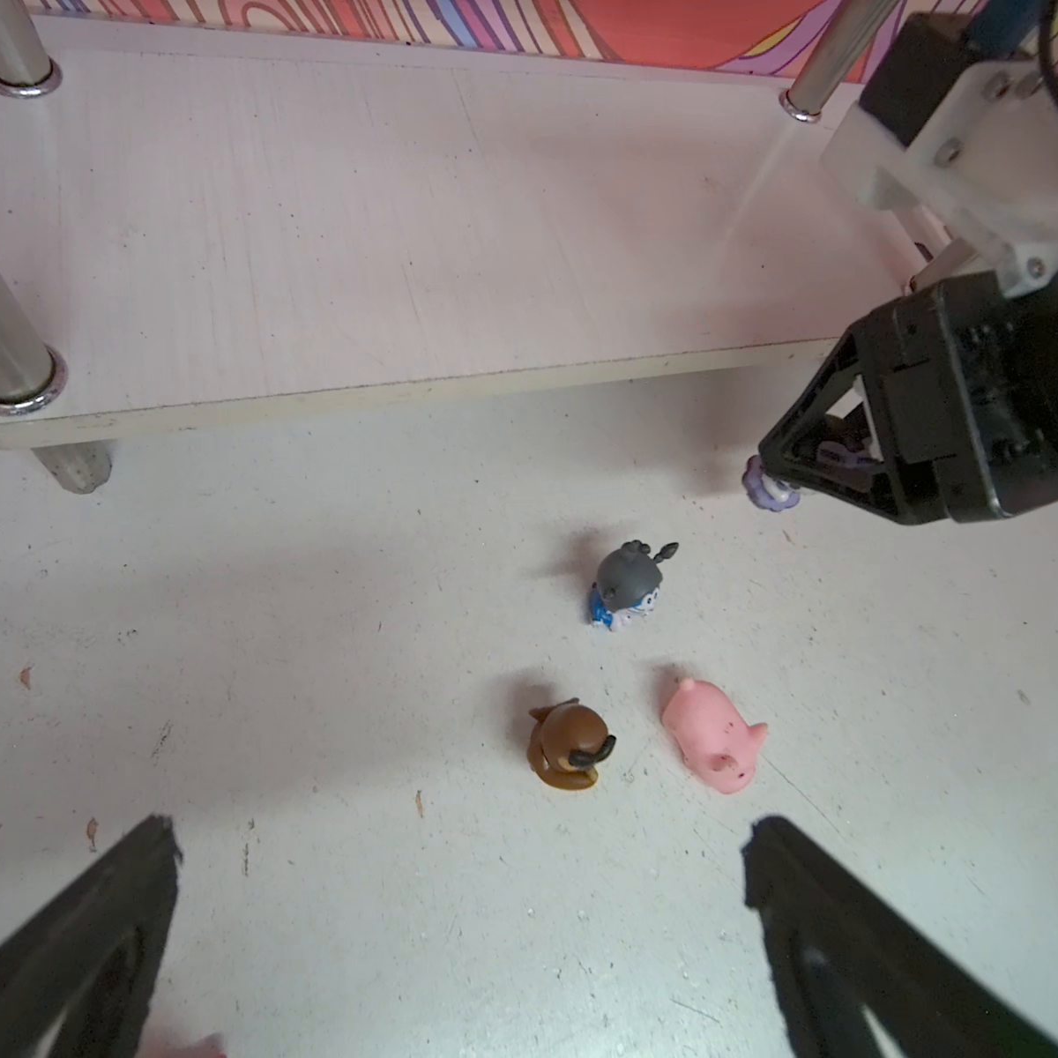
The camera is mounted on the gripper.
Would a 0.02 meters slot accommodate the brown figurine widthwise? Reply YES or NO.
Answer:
NO
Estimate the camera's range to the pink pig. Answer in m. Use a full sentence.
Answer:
In this image, the depth of the pink pig is roughly 0.260 meters.
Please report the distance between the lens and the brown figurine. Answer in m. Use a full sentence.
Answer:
The camera is separated from the brown figurine by 0.227 meters.
